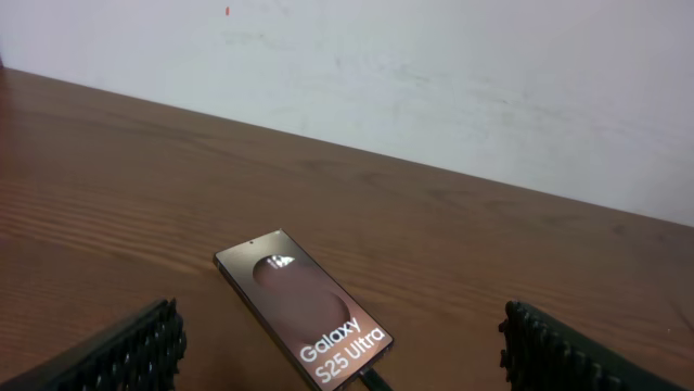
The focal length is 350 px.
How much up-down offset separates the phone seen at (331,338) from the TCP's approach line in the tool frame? down by 14.9 centimetres
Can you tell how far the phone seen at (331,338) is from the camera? 27.5 centimetres
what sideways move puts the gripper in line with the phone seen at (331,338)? left by 1.5 centimetres
